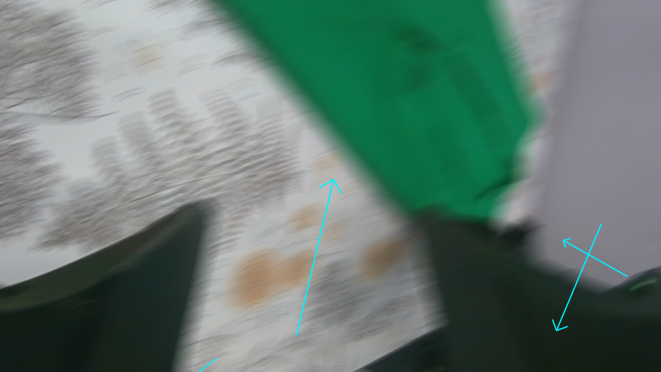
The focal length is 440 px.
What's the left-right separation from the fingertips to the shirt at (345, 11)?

right by 0.9 inches

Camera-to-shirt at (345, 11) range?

approximately 11.7 inches

